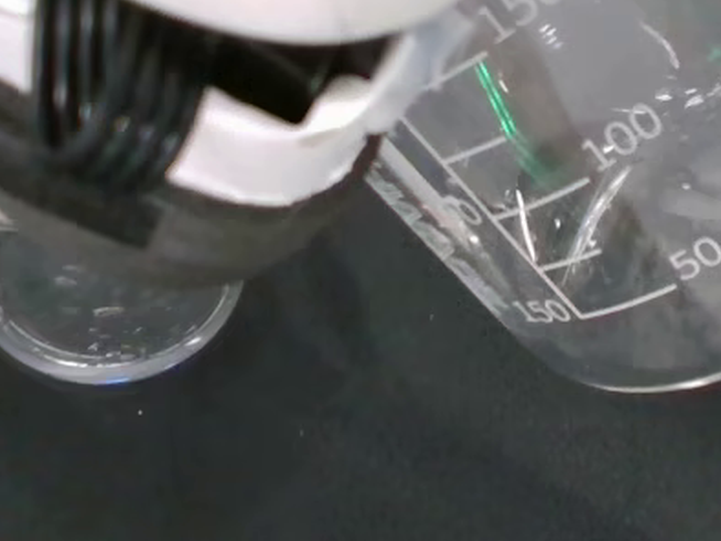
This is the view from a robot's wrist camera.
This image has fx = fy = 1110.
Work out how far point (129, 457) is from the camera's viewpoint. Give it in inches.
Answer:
about 10.3 in
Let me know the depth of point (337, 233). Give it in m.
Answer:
about 0.290 m
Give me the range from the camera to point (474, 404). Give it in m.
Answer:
about 0.277 m
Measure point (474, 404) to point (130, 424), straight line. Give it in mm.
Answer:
about 83 mm
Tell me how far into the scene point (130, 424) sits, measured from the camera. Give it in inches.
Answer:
about 10.4 in
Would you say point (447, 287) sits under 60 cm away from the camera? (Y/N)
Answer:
Y
